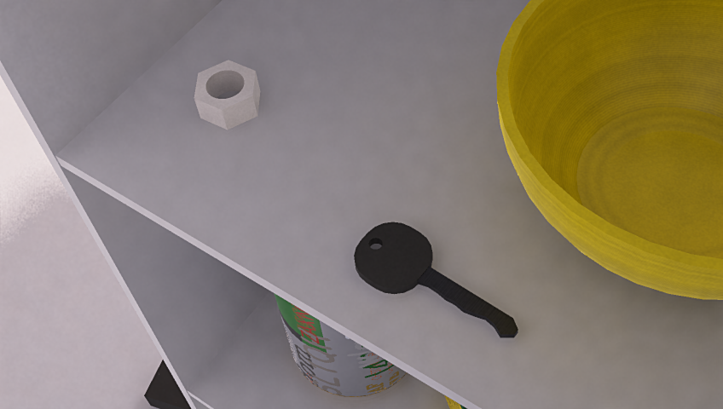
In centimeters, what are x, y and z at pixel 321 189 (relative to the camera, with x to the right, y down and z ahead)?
(-1.3, -0.5, 28.0)

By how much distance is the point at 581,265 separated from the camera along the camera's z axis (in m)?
0.26

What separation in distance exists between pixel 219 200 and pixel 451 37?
0.10 meters

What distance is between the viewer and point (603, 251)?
21.5 centimetres

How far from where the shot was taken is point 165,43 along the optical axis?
31.8cm

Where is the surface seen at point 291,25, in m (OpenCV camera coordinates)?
(-0.025, -0.064, 0.323)

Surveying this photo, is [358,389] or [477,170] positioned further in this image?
[358,389]

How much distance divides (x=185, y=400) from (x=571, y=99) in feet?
1.45

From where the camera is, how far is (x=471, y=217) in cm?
27.0

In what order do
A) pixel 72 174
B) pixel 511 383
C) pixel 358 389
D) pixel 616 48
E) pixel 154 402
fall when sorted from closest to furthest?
1. pixel 511 383
2. pixel 616 48
3. pixel 72 174
4. pixel 358 389
5. pixel 154 402

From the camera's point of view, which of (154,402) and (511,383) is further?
(154,402)

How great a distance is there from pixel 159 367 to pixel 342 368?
282 millimetres

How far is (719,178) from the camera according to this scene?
267mm

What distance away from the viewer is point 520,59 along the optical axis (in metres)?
0.25

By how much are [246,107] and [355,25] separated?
55 mm

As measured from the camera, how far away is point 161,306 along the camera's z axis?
394mm

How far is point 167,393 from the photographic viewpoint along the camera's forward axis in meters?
0.64
